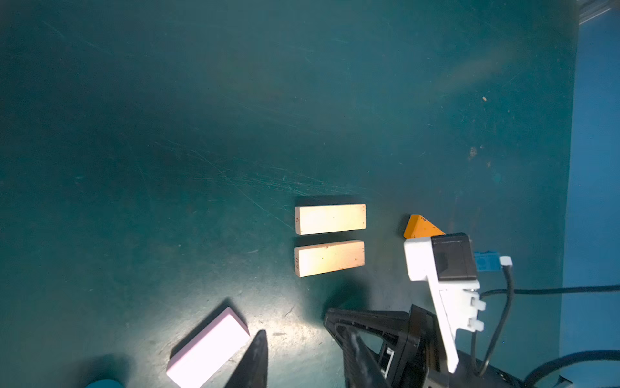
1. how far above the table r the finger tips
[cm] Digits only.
11.8
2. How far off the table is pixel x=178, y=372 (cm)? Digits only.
1.6
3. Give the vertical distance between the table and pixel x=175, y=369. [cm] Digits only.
1.6
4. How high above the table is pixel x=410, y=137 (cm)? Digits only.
0.0
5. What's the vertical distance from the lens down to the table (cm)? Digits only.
20.4
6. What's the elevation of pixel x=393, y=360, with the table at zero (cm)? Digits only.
7.5
